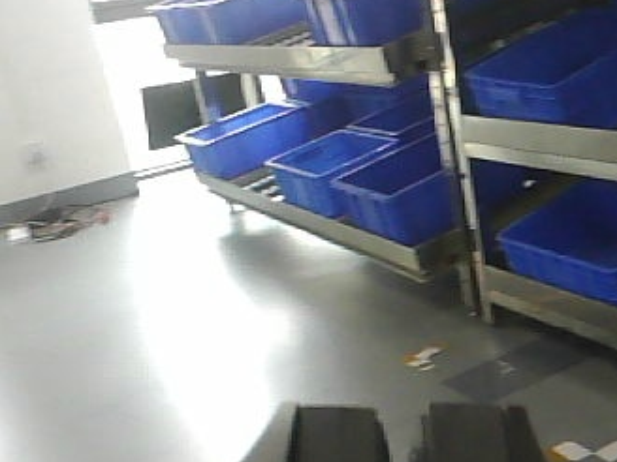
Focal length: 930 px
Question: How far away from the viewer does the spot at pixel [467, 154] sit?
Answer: 229.6 cm.

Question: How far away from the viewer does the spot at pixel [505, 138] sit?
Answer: 213.3 cm.

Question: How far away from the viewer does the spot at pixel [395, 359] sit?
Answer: 235.3 cm.

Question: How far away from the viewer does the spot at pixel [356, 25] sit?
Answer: 233.5 cm.

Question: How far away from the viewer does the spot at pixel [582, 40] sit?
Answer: 220.0 cm.

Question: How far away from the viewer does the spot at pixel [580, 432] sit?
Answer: 184.6 cm.

